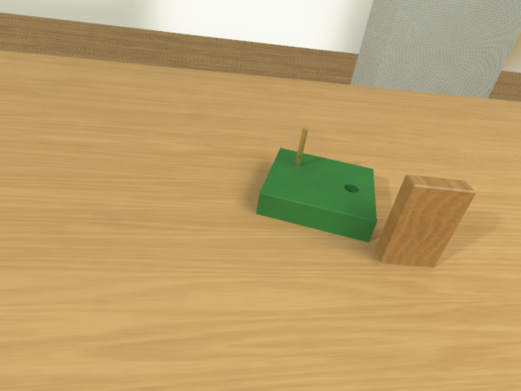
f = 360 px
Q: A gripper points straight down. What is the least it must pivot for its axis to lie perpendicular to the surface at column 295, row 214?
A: about 90 degrees
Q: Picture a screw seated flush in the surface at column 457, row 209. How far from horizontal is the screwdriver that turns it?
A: about 0 degrees
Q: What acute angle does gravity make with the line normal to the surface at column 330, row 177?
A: about 0 degrees
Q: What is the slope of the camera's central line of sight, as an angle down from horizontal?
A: about 33 degrees
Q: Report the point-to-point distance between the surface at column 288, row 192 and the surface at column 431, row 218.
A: about 87 millimeters
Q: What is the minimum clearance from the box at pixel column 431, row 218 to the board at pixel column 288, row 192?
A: about 7 millimeters
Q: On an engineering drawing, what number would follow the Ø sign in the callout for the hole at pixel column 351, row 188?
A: about 11 millimeters
